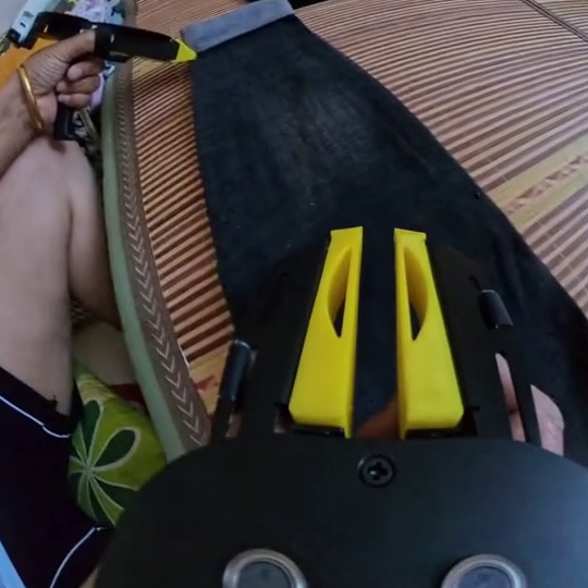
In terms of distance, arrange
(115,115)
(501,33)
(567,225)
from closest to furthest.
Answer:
(567,225), (501,33), (115,115)

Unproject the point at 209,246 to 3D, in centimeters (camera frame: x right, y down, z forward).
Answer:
(-10.0, -5.2, 35.8)

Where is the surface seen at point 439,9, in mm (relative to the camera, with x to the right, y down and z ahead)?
(255, -564, 380)

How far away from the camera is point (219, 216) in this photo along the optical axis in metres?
0.346

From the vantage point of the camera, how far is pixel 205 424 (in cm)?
31.6

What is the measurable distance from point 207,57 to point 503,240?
1.801 feet

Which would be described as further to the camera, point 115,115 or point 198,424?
point 115,115

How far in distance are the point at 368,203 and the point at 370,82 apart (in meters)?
0.193

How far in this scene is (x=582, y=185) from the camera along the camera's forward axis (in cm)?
23.6

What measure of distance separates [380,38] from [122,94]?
1.700 ft

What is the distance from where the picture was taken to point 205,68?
1.390 feet

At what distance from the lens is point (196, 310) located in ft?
1.136

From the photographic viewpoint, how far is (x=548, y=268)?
0.235 m

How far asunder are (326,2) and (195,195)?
51.7 centimetres

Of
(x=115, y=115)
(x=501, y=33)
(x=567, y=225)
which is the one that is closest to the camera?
(x=567, y=225)

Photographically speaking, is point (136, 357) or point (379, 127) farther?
point (136, 357)

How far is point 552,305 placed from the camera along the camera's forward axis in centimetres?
21.7

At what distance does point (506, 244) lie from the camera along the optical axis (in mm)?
239

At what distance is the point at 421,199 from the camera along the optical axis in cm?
27.6

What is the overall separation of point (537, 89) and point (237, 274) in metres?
0.494

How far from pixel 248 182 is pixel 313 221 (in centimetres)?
9.9

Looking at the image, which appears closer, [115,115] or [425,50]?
[425,50]

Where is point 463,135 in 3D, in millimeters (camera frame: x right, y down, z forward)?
(198, -188, 291)
